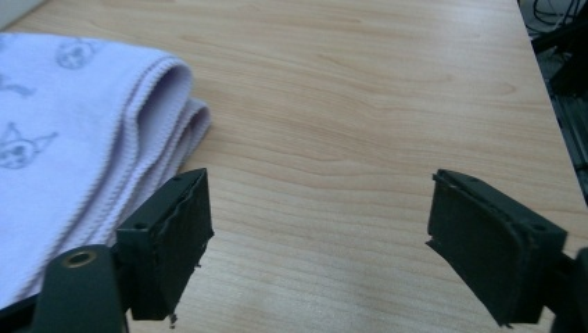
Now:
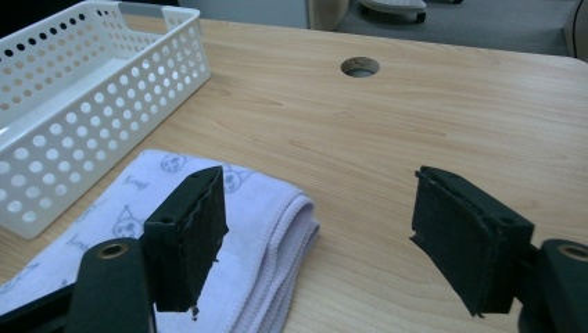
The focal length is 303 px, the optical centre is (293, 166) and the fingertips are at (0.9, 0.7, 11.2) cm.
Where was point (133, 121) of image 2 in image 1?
out of view
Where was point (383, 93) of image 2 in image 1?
out of view
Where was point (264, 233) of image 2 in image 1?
[118, 102]
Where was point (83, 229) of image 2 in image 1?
out of view
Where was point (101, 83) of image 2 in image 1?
out of view
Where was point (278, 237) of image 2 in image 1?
[136, 105]
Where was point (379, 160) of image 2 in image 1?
[287, 48]
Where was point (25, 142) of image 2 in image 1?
out of view
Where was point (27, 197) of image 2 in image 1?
out of view
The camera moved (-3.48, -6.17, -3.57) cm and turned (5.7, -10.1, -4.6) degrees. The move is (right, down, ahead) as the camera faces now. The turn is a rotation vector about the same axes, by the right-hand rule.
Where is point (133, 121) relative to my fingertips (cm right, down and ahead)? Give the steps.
Same point in image 1: out of view, so can't triangulate
Estimated depth ~ 30.8 cm
Right of the camera = (x - centre x) * depth / focal length = (133 - 293) * 30.8 / 303 = -16.3 cm
Down from the camera = (y - centre y) * depth / focal length = (121 - 166) * 30.8 / 303 = -4.6 cm
From the fingertips = (right, down, depth) - fingertips = (-16.3, -4.6, 30.8) - (0.9, 0.7, 11.2) = (-17.2, -5.3, 19.6) cm
Would closing now pinch that exact spot? no
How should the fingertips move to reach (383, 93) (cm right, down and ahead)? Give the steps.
Same point in image 1: out of view, so can't triangulate
Estimated depth ~ 34.2 cm
Right of the camera = (x - centre x) * depth / focal length = (383 - 293) * 34.2 / 303 = 10.2 cm
Down from the camera = (y - centre y) * depth / focal length = (93 - 166) * 34.2 / 303 = -8.2 cm
From the fingertips = (right, down, depth) - fingertips = (10.2, -8.2, 34.2) - (0.9, 0.7, 11.2) = (9.3, -8.9, 23.0) cm
Would closing now pinch that exact spot? no
